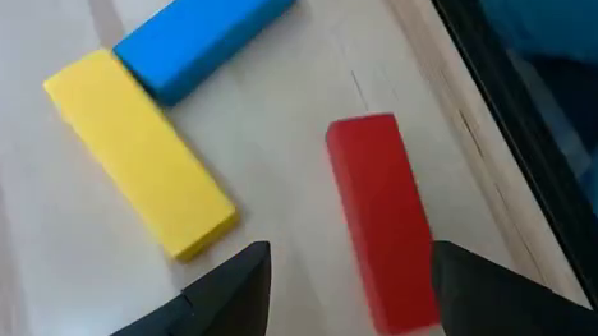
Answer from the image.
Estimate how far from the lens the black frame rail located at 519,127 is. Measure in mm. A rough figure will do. around 172 millimetres
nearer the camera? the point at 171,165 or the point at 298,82 the point at 171,165
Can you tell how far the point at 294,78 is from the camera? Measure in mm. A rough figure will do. around 168 millimetres
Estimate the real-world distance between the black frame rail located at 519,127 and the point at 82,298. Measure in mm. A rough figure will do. around 177 millimetres
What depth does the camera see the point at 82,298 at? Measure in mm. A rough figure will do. around 131 millimetres
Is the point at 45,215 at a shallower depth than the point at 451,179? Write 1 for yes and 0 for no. 1
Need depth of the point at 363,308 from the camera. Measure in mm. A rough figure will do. around 141 millimetres
